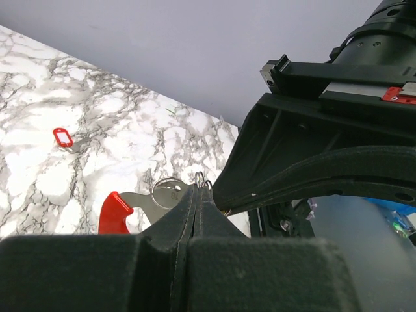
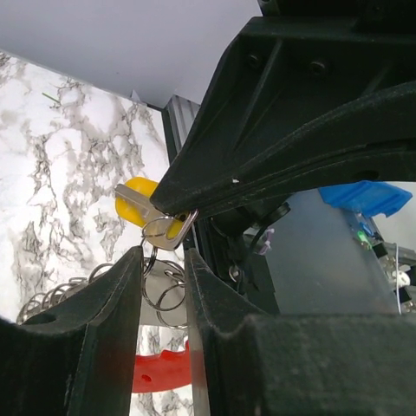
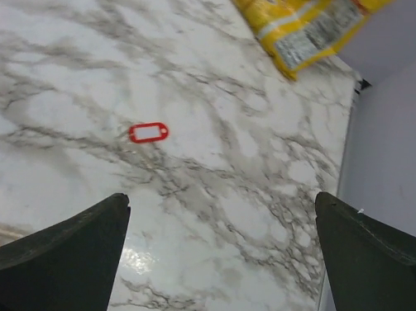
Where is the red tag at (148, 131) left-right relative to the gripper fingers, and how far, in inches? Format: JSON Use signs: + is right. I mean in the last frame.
{"right_in": -3.6}
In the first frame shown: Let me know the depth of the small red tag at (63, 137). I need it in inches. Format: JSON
{"answer_in": 17.0}
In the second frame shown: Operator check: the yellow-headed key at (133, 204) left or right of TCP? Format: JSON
{"answer": "left"}
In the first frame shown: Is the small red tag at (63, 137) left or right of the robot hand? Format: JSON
{"answer": "left"}
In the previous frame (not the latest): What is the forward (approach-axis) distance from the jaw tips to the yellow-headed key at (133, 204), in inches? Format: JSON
{"answer_in": 0.9}
